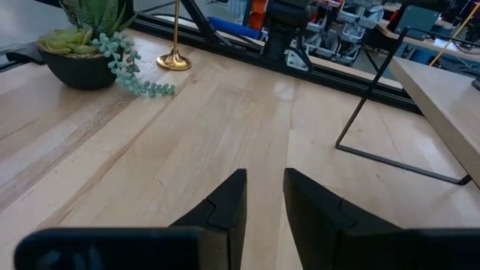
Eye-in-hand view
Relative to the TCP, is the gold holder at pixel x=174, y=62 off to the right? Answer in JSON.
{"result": false}
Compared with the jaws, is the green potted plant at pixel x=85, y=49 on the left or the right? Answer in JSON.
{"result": "left"}
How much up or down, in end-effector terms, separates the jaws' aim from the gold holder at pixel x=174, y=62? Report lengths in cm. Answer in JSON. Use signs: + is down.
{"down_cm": -2.8}
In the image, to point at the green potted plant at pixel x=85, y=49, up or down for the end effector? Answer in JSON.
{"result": "up"}
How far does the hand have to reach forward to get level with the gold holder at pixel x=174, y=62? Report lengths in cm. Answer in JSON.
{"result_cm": 39.3}
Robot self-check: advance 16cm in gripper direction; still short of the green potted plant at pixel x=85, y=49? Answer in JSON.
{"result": true}
